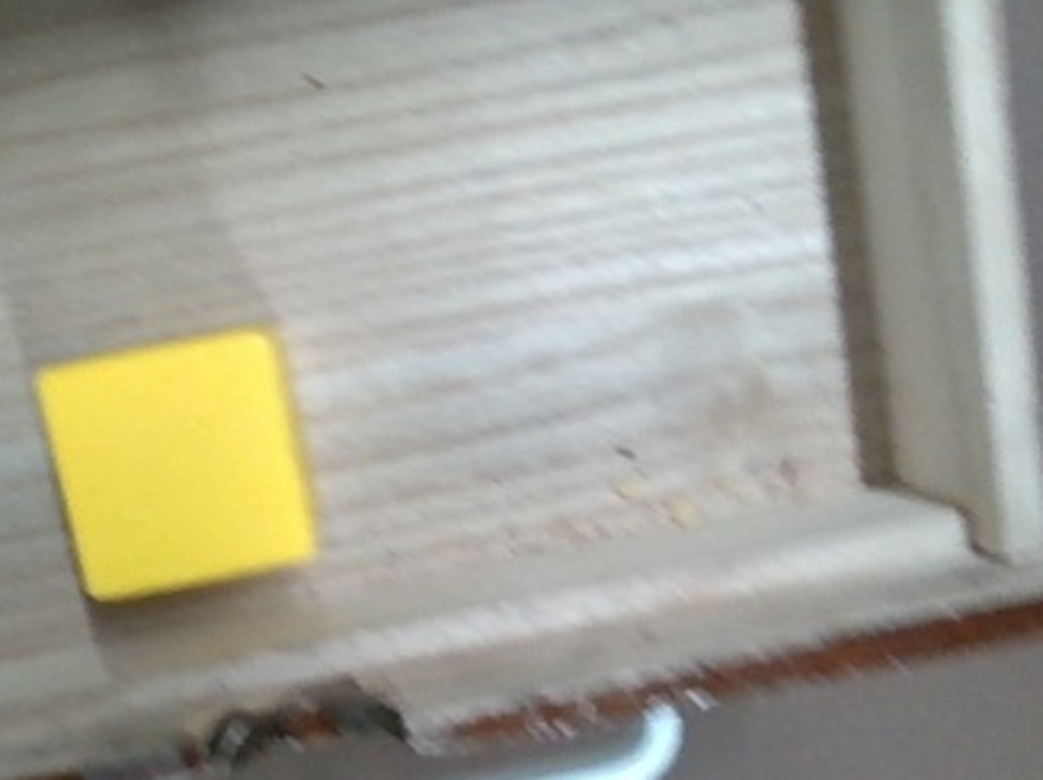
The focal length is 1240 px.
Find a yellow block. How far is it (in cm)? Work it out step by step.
Pixel: (177, 445)
Edge pixels: (61, 489), (299, 439)
Size in pixels = sqrt((299 - 61)^2 + (489 - 439)^2) = 243 px
Real size: about 5.0 cm
Depth = focal length * real size / size in pixels = 1240 * 5.0 / 243 = 25.5 cm
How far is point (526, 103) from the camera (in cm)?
29.0
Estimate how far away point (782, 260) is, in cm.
29.7
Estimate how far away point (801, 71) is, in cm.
28.9
